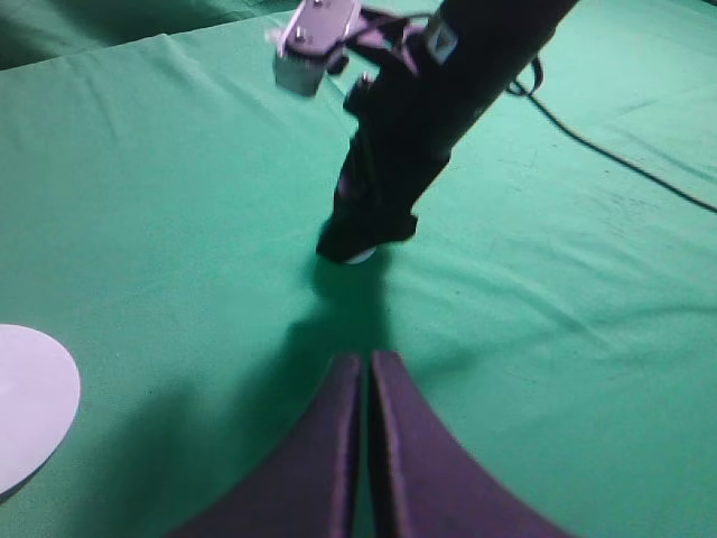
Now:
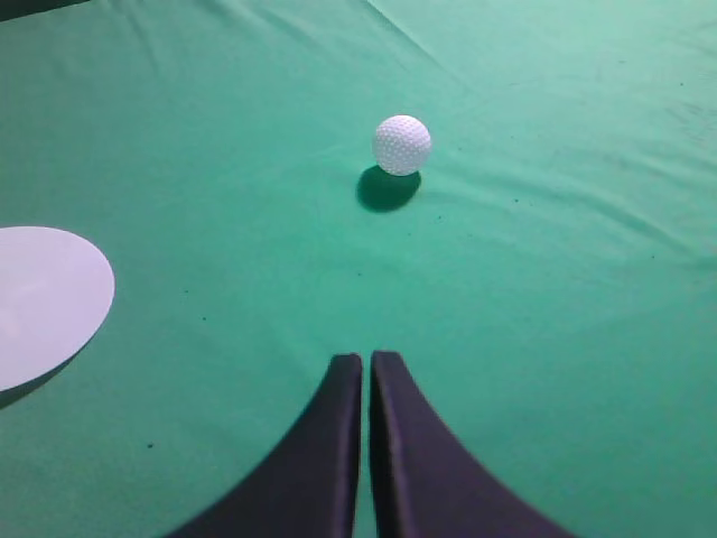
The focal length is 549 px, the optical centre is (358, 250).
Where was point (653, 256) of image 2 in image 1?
[575, 350]
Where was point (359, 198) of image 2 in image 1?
[315, 289]
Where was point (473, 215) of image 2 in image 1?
[419, 308]
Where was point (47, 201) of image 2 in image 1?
[11, 291]
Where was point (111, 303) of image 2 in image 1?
[78, 401]
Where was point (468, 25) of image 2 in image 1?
hidden
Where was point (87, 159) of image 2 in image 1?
[50, 244]
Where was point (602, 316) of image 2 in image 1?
[529, 412]
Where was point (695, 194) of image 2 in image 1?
[613, 287]
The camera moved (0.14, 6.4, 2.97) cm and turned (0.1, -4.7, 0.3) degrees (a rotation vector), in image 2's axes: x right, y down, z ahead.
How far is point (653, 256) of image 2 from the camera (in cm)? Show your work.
Match in image 1: (575, 350)
Lens distortion: small
Without the rotation = (575, 350) rotated by (-0.1, 4.7, -0.3) degrees = (630, 353)
Shift in y = 353 - 256 = 97 px
Pixels from centre = 353 - 250 = 103 px
Depth = (focal length * move down - pixels from centre * move ahead) / shift = (549 * 6.4 - 103 * 2.97) / 97 = (3513.6 - 305.91) / 97 = 3207.69 / 97 = 33.1 cm
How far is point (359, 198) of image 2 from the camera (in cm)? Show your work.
Match in image 1: (315, 289)
Lens distortion: small
Without the rotation = (315, 289) rotated by (-0.1, 4.7, -0.3) degrees = (360, 290)
Shift in y = 290 - 198 = 92 px
Pixels from centre = 290 - 250 = 40 px
Depth = (focal length * move down - pixels from centre * move ahead) / shift = (549 * 6.4 - 40 * 2.97) / 92 = (3513.6 - 118.8) / 92 = 3394.8 / 92 = 36.9 cm
